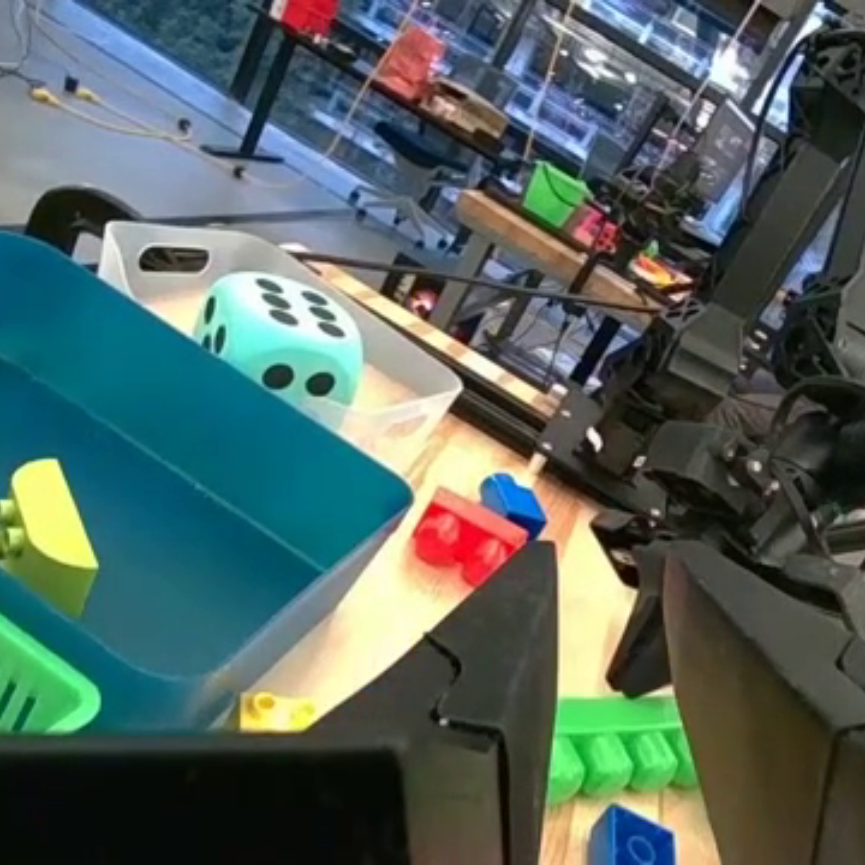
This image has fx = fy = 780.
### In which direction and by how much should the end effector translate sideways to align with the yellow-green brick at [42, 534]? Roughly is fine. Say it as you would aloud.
left one hundred ninety-eight millimetres

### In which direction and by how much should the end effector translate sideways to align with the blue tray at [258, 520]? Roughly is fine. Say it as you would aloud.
left one hundred sixty-four millimetres

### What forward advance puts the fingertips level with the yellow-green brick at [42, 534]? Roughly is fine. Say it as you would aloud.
one hundred fifty-eight millimetres

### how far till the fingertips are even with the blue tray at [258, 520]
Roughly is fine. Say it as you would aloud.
two hundred seventy-one millimetres

